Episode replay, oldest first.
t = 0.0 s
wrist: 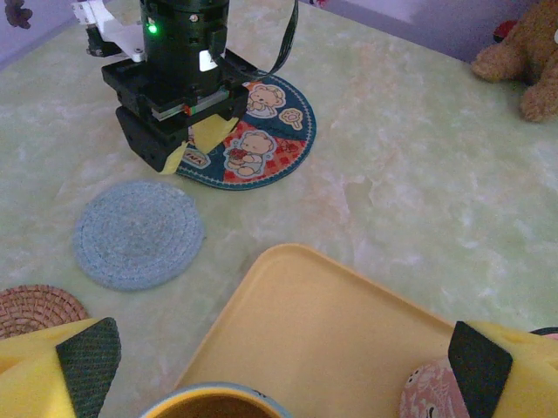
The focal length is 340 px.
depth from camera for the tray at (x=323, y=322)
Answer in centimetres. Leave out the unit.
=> 26.8
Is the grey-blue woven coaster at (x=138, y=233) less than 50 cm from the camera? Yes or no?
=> Yes
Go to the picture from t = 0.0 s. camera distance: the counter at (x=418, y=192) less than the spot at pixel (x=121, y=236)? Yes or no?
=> No
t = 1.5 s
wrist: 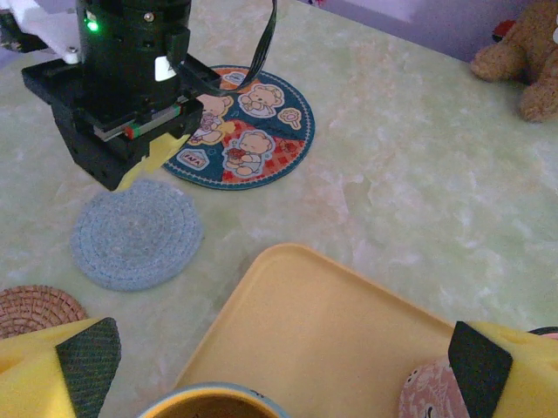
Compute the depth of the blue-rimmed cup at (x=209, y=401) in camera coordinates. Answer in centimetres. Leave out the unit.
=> 14.6
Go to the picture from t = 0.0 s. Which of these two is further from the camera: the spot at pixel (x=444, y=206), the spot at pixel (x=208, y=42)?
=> spot at pixel (x=444, y=206)
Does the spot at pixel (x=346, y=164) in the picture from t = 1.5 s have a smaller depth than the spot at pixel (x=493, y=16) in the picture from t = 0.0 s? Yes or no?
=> Yes
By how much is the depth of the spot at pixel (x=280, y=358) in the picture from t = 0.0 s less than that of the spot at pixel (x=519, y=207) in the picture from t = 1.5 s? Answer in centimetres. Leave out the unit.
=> 9.3
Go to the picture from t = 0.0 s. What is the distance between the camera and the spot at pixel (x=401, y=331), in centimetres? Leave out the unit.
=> 26.9
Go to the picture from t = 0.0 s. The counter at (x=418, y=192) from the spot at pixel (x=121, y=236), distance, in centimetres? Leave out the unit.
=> 28.4
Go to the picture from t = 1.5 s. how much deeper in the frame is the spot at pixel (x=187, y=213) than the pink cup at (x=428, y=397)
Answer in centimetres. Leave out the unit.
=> 11.1
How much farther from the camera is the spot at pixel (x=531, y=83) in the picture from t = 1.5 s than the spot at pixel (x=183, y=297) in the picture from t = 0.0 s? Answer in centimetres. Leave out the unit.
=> 16.0
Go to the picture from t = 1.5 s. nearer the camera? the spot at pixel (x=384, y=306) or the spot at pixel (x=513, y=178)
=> spot at pixel (x=384, y=306)
